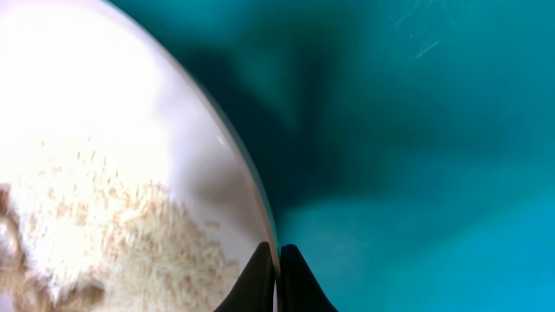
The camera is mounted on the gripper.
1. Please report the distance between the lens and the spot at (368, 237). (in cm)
Roughly 11.1 centimeters
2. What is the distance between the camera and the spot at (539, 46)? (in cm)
Roughly 8.1 centimeters
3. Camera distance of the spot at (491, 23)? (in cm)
Roughly 8.2 centimeters
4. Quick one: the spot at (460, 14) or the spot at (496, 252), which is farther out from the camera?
The spot at (496, 252)
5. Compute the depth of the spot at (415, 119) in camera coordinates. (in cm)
Roughly 9.4 centimeters
